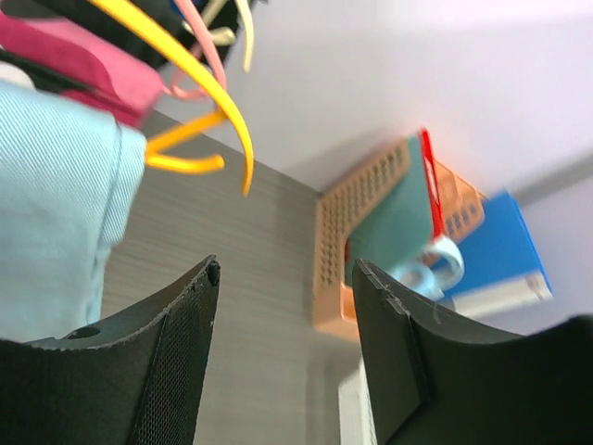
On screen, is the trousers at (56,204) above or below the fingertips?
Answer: above
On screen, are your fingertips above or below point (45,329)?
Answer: above
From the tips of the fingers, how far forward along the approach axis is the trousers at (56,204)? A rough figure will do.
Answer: 3 centimetres
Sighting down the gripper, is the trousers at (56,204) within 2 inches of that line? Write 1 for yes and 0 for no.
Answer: 0
